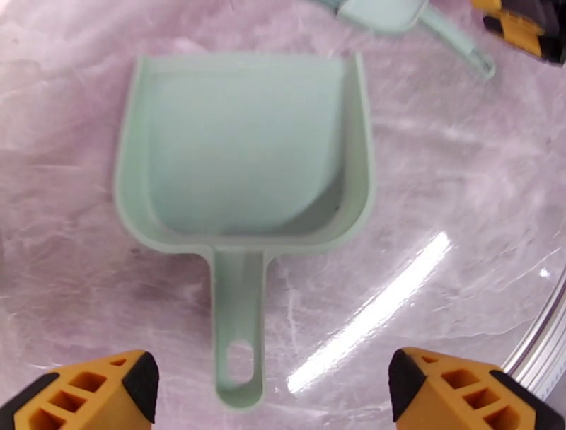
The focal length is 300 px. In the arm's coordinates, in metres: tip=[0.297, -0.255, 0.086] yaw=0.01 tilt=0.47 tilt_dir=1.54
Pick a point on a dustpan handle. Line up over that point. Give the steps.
Dustpan handle: at (431, 17)
Spot straight below the gripper: (275, 301)
Gap right in the image ≈ 0.130 m
Gap up in the image ≈ 0.221 m
Image right, in the arm's axes = (cos(yaw), sin(yaw)) = (cos(0.01), sin(0.01)) = (1.000, 0.010)
Image up, in the arm's axes = (-sin(yaw), cos(yaw)) = (-0.010, 1.000)
Move = gap right × image right + gap up × image up = 0.130 × (1.000, 0.010) + 0.221 × (-0.010, 1.000) = (0.128, 0.222) m
New position = tip + move = (0.297, -0.255) + (0.128, 0.222) = (0.425, -0.033) m
Length of the move = √(0.128² + 0.222²) = 0.256 m
Already lined up (within 0.02 m)? 0.256 ≥ 0.02, so no
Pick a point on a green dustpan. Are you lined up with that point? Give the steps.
Green dustpan: at (244, 169)
Spot straight below the gripper: (275, 301)
Gap right in the image ≈ -0.018 m
Gap up in the image ≈ 0.078 m
Image right, in the arm's axes = (cos(yaw), sin(yaw)) = (cos(0.01), sin(0.01)) = (1.000, 0.010)
Image up, in the arm's axes = (-sin(yaw), cos(yaw)) = (-0.010, 1.000)
Move = gap right × image right + gap up × image up = -0.018 × (1.000, 0.010) + 0.078 × (-0.010, 1.000) = (-0.019, 0.078) m
New position = tip + move = (0.297, -0.255) + (-0.019, 0.078) = (0.278, -0.177) m
Length of the move = √((-0.019)² + 0.078²) = 0.080 m
Lined up (within 0.02 m)? 0.080 ≥ 0.02, so no
